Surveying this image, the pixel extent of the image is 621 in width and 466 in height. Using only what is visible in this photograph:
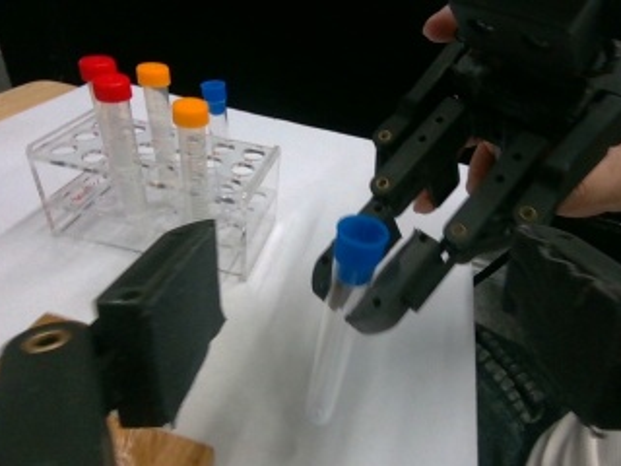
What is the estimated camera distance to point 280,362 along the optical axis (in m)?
0.259

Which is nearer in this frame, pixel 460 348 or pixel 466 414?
pixel 466 414

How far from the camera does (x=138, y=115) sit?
0.505 metres

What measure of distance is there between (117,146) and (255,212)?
0.349 feet

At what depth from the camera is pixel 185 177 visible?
0.908 feet

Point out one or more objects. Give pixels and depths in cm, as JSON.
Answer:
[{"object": "blue-capped tube", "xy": [346, 299], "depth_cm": 14.4}]

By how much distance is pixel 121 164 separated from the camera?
0.281 metres

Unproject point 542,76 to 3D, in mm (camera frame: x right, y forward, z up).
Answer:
(84, 150, 57)

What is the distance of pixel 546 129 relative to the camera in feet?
0.484

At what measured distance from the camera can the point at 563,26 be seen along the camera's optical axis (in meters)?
0.123

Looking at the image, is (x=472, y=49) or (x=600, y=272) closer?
(x=600, y=272)

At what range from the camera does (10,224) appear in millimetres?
330

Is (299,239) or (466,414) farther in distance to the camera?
(299,239)

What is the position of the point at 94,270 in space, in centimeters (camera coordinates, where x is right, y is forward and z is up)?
(-15.3, 30.1, -2.7)

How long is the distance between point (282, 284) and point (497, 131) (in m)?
0.189

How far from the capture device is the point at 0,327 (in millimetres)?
258

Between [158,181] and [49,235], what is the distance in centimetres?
11.4

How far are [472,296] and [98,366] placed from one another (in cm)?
30.5
